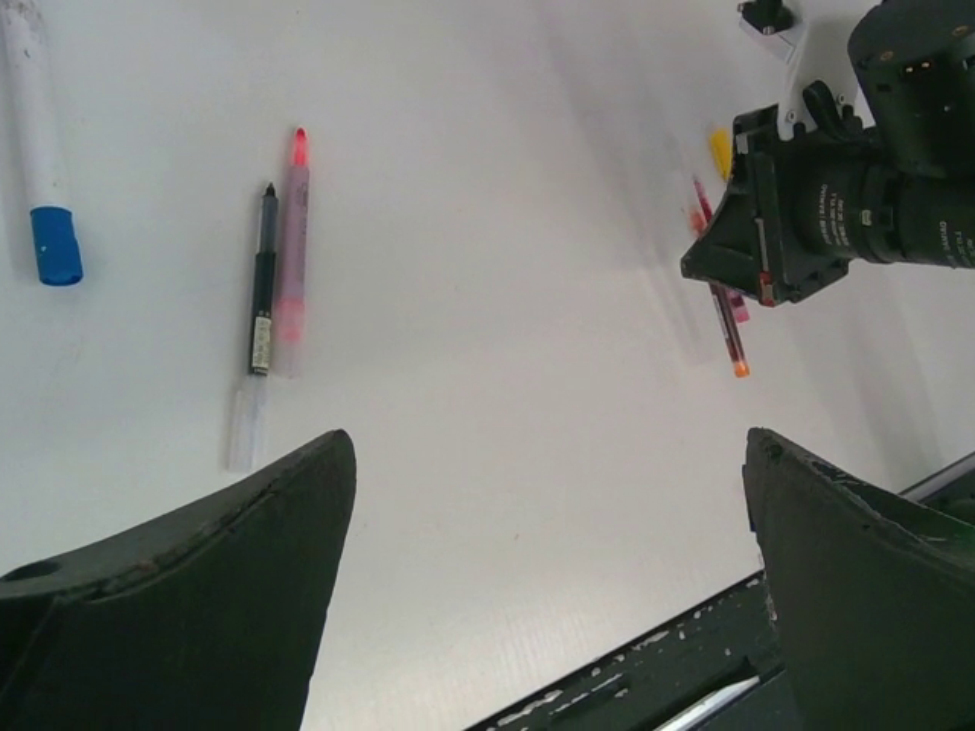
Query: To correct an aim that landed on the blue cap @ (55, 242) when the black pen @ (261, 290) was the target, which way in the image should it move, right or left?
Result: right
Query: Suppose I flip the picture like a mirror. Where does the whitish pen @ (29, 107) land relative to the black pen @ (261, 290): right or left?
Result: right
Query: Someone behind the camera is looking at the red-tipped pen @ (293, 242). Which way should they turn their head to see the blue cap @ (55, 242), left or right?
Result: left
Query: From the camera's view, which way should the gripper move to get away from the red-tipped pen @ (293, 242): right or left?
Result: right
